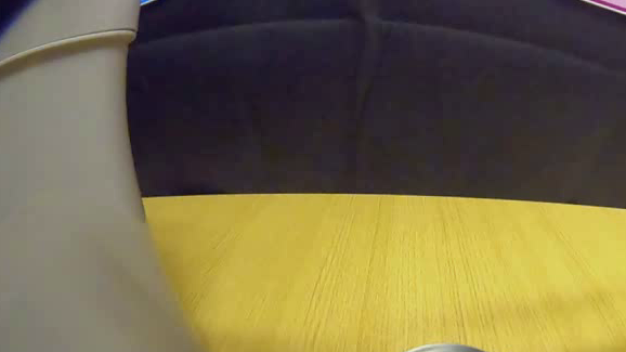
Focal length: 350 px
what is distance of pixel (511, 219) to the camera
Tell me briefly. The depth is 36.3 cm.
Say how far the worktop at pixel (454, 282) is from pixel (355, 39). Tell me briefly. Approximately 29.3 cm.
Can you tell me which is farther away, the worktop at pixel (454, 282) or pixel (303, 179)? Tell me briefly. Pixel (303, 179), I'd say.
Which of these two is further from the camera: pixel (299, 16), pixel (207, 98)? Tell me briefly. Pixel (207, 98) lies farther out.
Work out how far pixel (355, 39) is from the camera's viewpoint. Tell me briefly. 34.2 cm, roughly.
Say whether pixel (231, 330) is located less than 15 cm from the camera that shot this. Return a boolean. false
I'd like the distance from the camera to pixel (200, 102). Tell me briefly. Maybe 41.5 cm.
